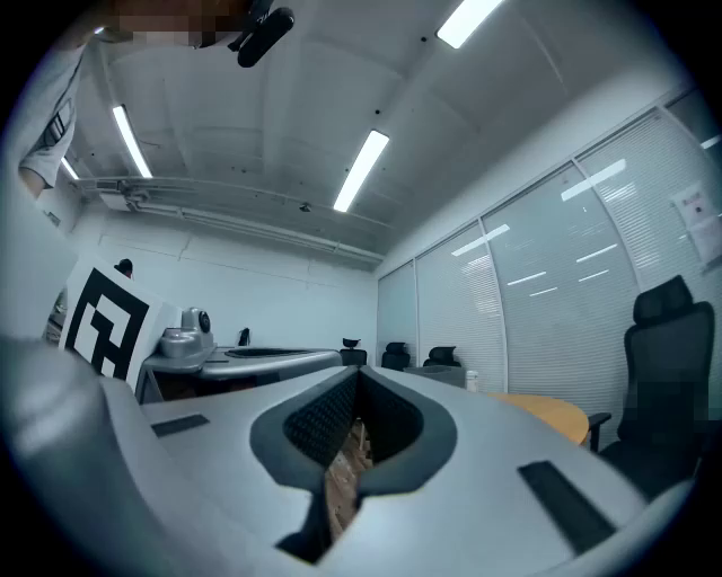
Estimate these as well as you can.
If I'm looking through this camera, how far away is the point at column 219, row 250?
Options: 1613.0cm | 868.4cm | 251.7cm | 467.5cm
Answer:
251.7cm
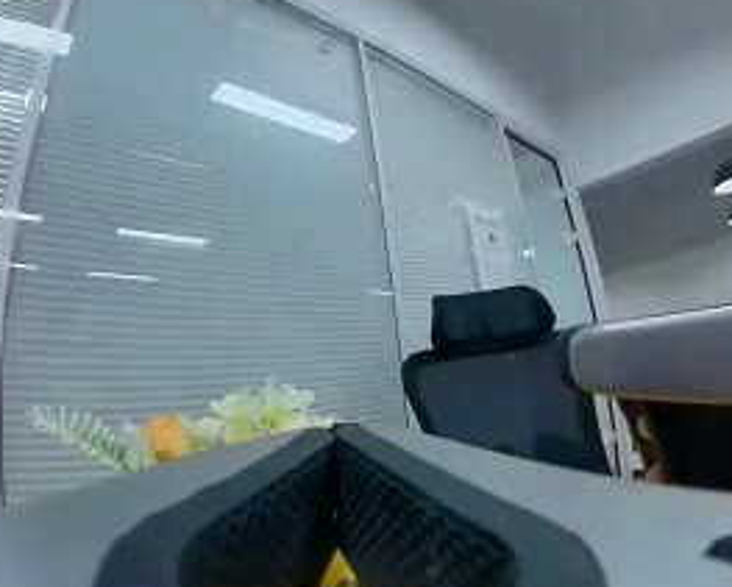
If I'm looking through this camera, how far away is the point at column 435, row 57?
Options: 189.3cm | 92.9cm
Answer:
189.3cm
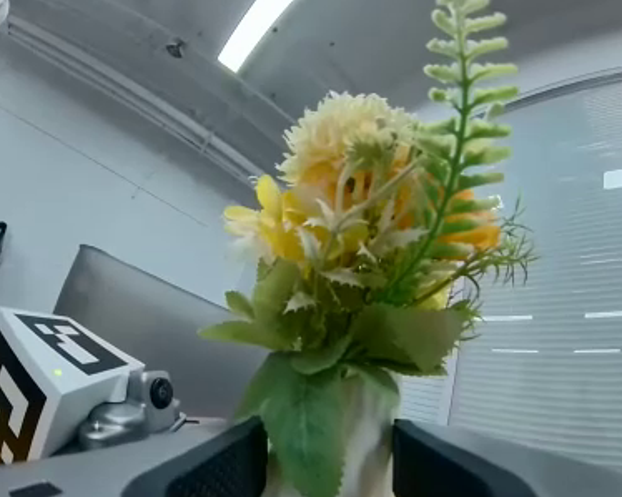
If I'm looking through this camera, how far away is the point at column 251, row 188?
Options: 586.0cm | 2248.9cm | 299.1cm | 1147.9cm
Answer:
299.1cm
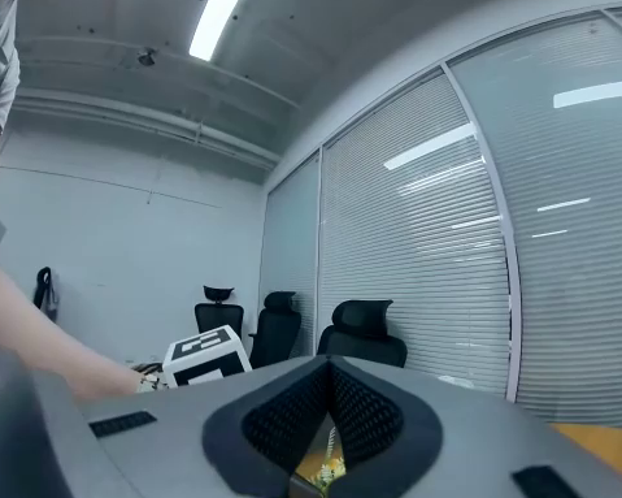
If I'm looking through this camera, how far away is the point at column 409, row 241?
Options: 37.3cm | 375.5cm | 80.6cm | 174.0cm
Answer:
80.6cm
